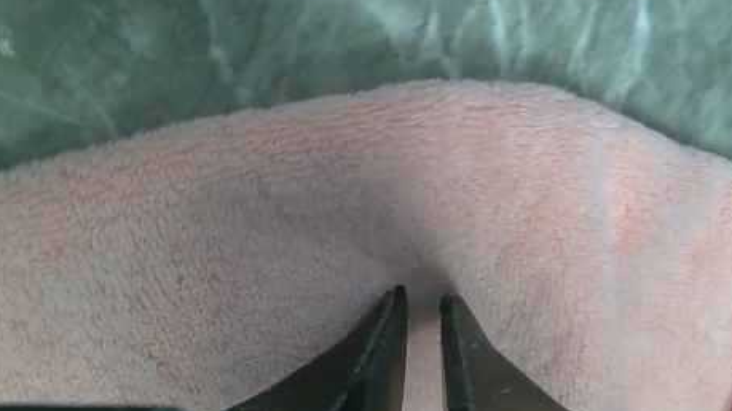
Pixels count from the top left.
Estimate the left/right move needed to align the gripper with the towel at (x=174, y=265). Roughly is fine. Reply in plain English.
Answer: Should be 5 cm left.
